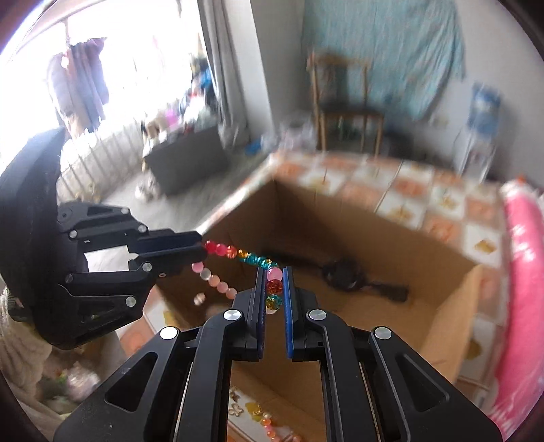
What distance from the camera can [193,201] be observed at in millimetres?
1295

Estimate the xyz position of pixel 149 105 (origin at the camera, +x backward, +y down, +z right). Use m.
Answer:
(-1.690, -1.275, -1.382)

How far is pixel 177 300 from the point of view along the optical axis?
0.202m

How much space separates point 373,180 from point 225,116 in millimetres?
1511

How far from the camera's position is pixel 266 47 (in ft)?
3.772

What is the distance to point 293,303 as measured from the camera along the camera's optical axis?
0.285 ft

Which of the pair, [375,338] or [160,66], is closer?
[375,338]

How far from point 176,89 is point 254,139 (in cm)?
120.7

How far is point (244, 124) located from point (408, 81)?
1.384 meters

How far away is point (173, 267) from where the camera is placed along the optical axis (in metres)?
0.124

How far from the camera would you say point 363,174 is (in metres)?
0.404

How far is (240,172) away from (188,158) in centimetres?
39.9

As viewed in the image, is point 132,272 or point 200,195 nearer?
point 132,272

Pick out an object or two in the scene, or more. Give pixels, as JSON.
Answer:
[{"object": "box", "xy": [339, 217]}, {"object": "string", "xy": [251, 259]}]

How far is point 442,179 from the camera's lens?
347 mm

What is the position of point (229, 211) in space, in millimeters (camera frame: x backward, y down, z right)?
(-219, -13, -50)

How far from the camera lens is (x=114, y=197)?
1698 millimetres

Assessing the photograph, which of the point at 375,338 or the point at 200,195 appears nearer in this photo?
the point at 375,338
